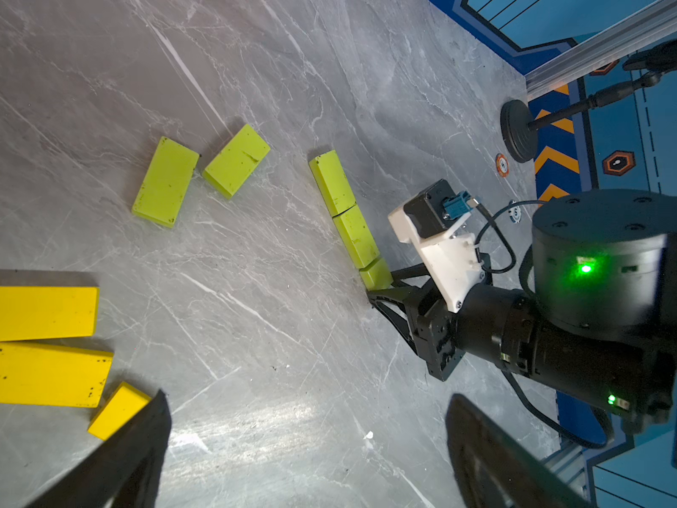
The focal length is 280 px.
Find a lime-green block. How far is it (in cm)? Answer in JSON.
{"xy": [233, 164], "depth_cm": 24.6}
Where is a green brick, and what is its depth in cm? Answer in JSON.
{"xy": [326, 168], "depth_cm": 29.7}
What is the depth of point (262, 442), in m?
0.247
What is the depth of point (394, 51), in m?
0.396
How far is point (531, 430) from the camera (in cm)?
47.2
